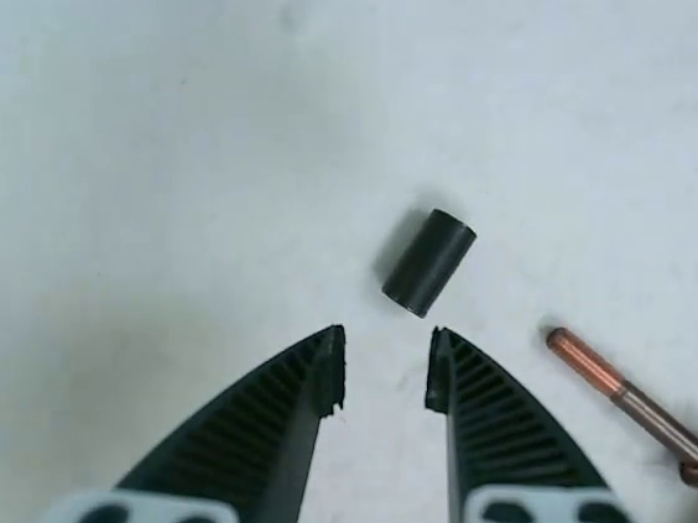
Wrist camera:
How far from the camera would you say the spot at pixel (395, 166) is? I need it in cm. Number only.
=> 19.6
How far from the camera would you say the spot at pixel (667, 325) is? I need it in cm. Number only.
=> 19.5
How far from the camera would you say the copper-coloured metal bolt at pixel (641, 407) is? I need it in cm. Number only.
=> 18.6
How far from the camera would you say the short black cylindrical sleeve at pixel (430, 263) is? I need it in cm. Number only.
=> 18.6
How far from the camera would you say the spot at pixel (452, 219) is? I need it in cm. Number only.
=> 18.7
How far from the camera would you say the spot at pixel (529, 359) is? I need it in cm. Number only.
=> 19.7
